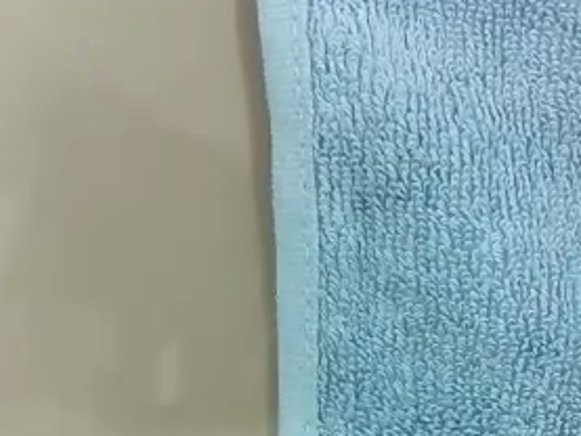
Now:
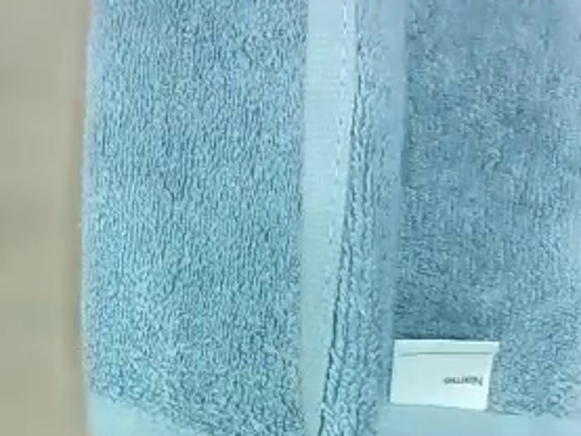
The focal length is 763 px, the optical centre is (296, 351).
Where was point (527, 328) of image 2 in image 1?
out of view
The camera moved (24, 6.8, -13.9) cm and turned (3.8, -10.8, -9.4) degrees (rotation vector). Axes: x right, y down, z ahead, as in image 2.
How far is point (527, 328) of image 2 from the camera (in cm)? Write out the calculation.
In image 1: out of view, so can't triangulate
Depth by eye: about 22.9 cm
